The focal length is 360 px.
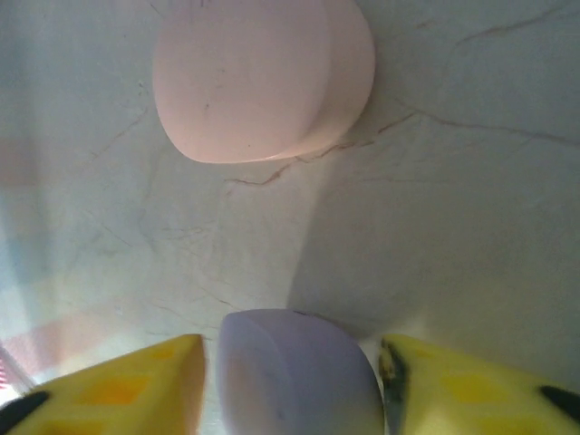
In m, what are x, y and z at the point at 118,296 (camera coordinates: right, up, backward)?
(-0.100, -0.047, -0.212)

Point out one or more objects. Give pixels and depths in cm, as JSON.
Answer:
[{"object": "pale pink oval charging case", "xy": [263, 77], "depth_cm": 7.3}]

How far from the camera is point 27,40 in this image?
0.702 feet

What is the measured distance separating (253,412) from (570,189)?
85 millimetres

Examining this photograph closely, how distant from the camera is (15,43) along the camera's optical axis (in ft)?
0.745

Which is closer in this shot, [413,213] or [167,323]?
[413,213]

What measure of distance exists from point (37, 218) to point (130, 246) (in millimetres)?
156

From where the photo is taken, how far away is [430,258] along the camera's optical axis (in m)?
0.084

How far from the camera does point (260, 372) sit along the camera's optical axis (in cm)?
8.7

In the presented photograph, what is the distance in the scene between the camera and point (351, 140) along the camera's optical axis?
0.091 meters

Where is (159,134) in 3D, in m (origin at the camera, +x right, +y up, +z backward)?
(-0.052, 0.034, -0.145)

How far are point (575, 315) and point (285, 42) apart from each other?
0.077 meters

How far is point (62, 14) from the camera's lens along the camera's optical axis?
0.581 feet

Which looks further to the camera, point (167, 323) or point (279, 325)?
point (167, 323)

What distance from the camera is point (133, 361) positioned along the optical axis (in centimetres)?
7.5

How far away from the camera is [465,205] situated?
7.6 cm

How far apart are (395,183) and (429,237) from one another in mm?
15

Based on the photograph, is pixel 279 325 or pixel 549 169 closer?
pixel 549 169
